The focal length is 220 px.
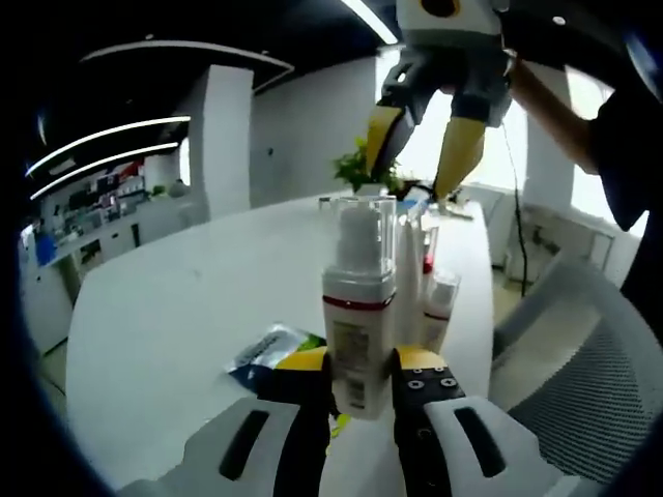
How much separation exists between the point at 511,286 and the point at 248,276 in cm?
221.5

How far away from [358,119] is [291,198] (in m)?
1.420

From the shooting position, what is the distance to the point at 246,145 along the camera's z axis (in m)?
2.315

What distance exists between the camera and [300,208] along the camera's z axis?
1.106 meters

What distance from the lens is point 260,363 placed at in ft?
0.740

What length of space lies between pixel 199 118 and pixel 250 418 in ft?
9.632

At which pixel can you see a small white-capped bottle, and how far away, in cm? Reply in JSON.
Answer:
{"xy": [441, 300], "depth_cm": 18.5}

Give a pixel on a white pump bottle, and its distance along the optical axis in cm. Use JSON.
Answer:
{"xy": [357, 311], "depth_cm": 8.3}

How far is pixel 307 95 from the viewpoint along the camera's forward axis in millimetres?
2330

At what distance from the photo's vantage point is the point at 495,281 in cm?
184.7

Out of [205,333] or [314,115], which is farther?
[314,115]

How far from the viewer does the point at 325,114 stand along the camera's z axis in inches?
92.10

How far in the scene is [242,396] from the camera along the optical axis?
181 mm

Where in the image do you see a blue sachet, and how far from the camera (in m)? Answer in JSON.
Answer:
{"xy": [271, 350], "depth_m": 0.248}

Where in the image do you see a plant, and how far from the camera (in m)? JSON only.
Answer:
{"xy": [357, 171], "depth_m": 1.031}

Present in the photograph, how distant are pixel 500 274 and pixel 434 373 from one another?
2424 mm

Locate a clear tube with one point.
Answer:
[412, 269]

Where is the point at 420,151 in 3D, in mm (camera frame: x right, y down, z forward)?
(713, -1097, 2076)

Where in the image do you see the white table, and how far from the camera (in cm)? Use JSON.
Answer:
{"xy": [176, 311], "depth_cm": 29.6}

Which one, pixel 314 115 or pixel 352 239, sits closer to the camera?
pixel 352 239

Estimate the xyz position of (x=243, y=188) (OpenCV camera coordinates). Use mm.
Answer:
(-1429, -869, 2546)

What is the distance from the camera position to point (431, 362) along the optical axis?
8.5 centimetres
